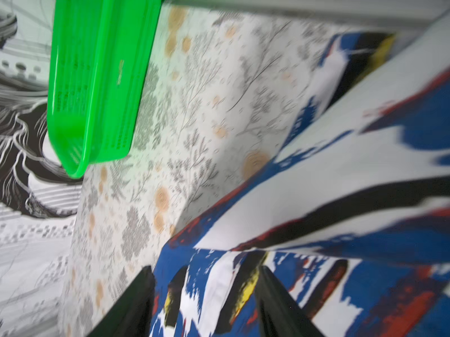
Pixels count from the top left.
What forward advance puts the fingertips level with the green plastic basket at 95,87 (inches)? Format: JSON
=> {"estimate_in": 9.0}
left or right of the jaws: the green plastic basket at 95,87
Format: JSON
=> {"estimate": "left"}
